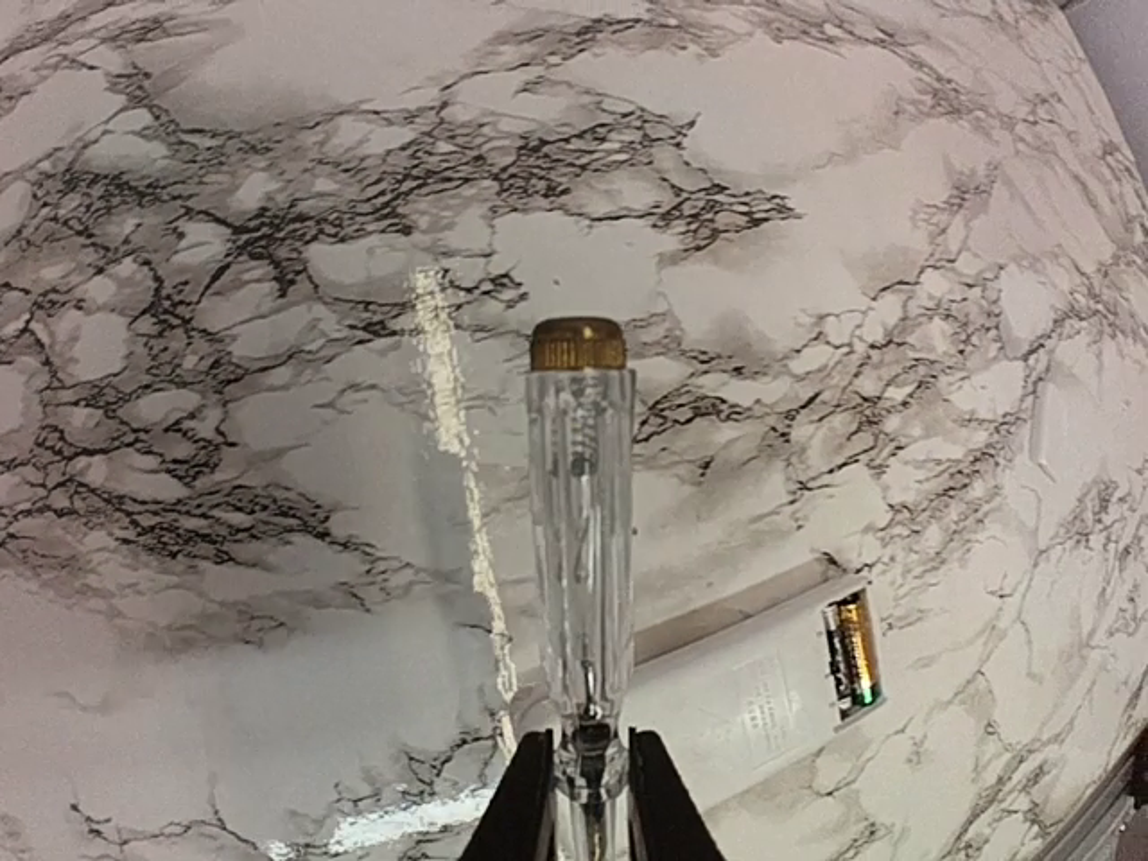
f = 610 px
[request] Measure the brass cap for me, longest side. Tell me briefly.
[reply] Best guess, 1.2 cm.
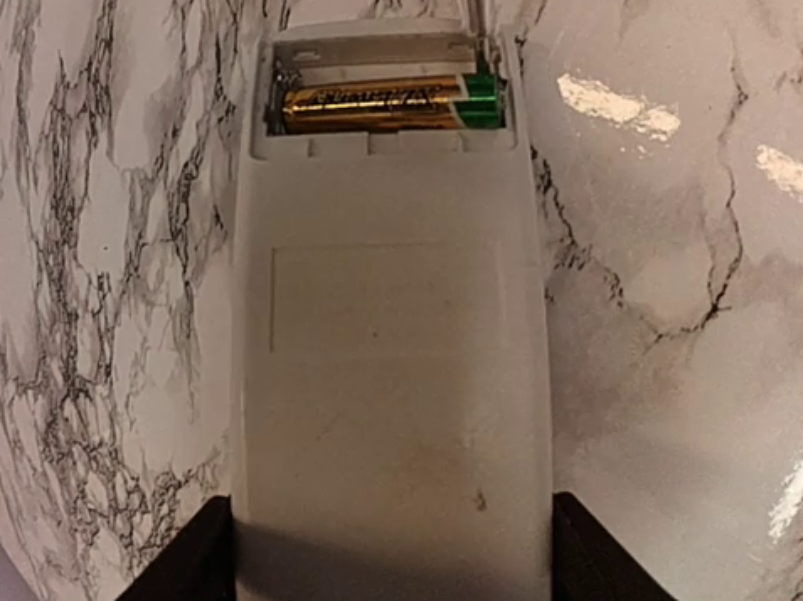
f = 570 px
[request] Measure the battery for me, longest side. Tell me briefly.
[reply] Best guess, 4.1 cm.
